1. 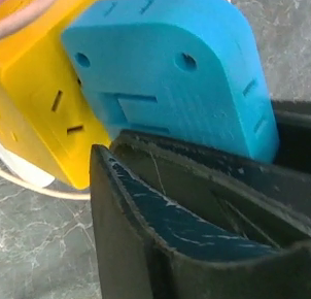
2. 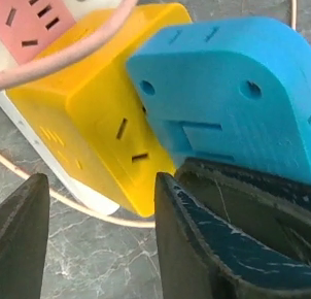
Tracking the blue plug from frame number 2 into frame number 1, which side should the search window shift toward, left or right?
left
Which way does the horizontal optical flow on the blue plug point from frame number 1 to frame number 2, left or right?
right
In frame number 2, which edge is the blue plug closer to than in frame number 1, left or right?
right
